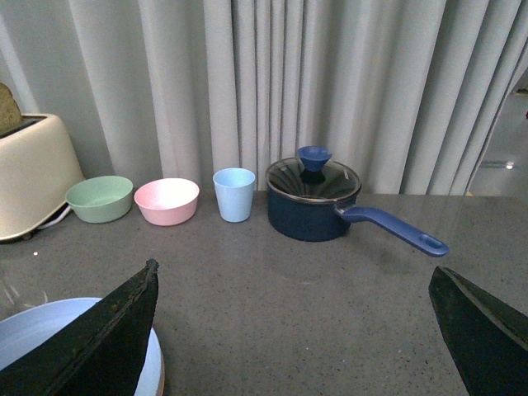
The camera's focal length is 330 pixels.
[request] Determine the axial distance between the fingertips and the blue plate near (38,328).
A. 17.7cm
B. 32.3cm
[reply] A.
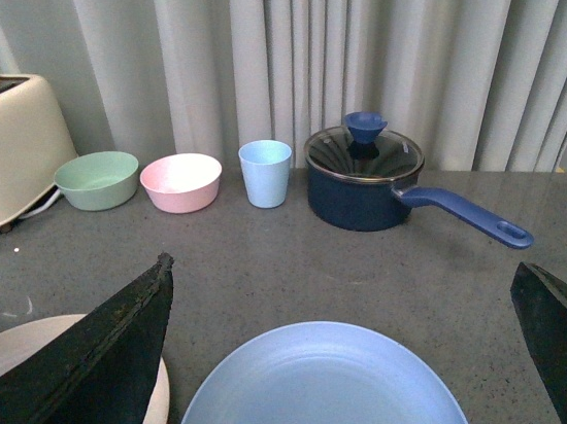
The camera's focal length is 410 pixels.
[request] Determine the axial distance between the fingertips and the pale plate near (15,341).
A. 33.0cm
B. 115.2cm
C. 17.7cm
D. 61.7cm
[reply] C.
